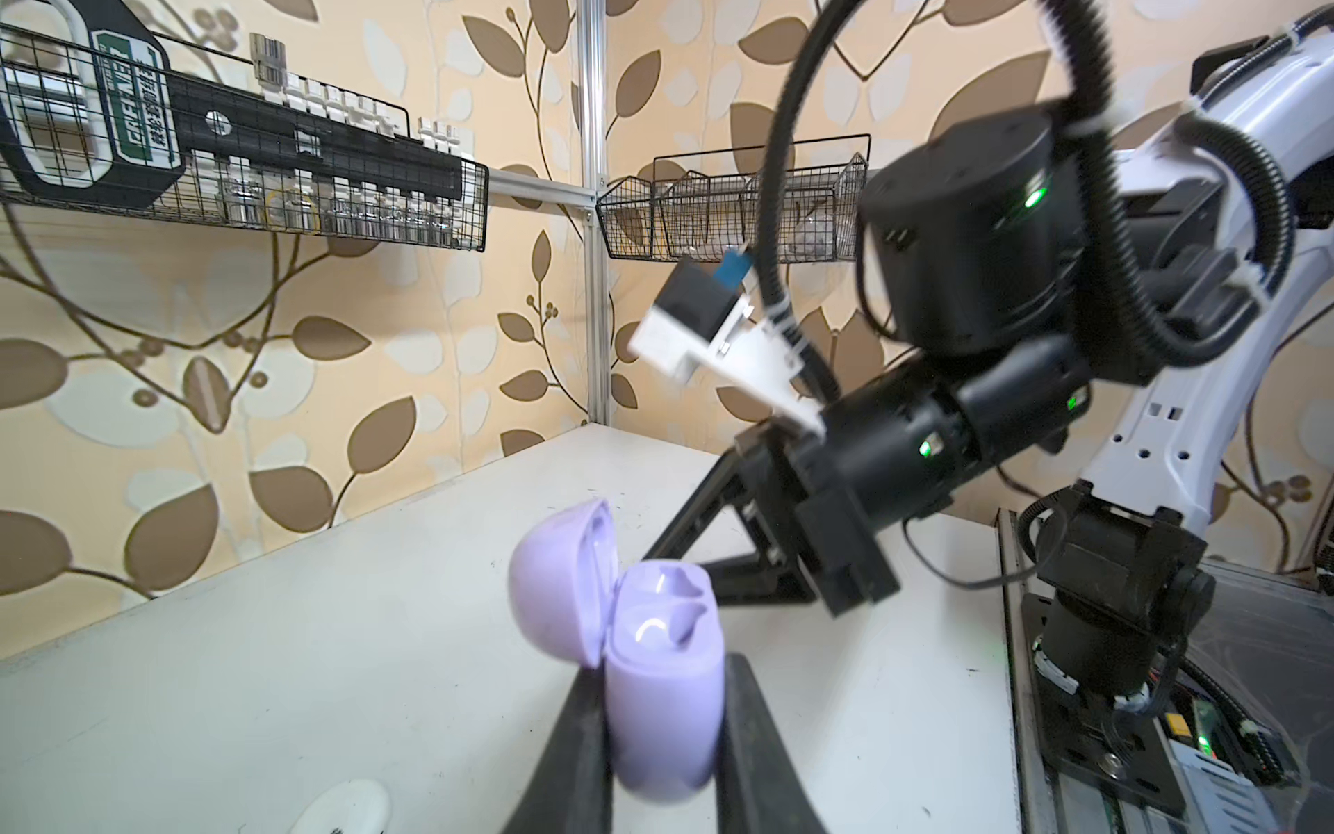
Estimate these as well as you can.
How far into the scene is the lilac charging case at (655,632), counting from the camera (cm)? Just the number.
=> 7.8
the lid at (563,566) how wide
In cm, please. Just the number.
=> 1.9
